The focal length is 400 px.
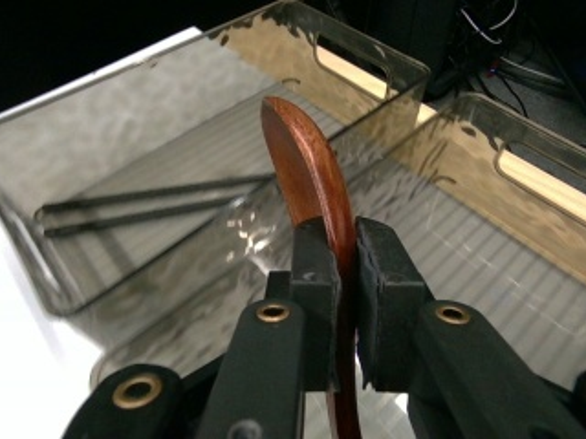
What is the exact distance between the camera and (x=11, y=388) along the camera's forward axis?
22.8 cm

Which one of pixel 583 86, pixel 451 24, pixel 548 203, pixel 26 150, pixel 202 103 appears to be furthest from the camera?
pixel 583 86

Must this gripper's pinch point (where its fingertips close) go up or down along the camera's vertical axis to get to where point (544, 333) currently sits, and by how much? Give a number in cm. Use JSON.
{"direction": "down", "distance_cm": 6.0}

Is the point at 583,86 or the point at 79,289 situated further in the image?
the point at 583,86

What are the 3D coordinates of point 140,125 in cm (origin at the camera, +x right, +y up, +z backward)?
(-12.1, 7.5, -31.6)

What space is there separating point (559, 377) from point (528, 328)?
2.9 cm

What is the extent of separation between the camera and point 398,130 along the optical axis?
27.7 cm

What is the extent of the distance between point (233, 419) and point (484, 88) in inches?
64.64

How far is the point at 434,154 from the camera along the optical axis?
279mm

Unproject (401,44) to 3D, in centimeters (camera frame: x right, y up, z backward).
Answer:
(32.9, 52.7, -118.9)

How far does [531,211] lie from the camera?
10.18 inches

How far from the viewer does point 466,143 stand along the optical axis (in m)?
0.270

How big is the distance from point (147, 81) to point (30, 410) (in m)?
0.225

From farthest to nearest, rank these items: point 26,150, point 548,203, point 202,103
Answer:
1. point 202,103
2. point 26,150
3. point 548,203

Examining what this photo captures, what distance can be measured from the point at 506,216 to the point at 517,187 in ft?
0.075

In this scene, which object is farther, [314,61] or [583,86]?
[583,86]

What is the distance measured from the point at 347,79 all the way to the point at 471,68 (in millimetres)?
1289

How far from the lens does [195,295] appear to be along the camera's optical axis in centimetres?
22.2

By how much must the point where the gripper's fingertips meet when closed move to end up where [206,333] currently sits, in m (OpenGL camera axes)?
(-0.063, -0.062, -0.126)

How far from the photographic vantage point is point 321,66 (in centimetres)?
35.1

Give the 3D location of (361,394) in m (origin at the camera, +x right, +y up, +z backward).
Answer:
(0.037, -0.095, -0.215)

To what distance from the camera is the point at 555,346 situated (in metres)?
0.223

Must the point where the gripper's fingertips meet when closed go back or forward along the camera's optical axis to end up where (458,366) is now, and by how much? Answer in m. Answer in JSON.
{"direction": "back", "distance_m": 0.058}

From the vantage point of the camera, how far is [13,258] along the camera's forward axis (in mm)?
280

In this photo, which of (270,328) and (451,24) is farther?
(451,24)

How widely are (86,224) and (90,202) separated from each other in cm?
2.1

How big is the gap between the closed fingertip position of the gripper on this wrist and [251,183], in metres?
0.203
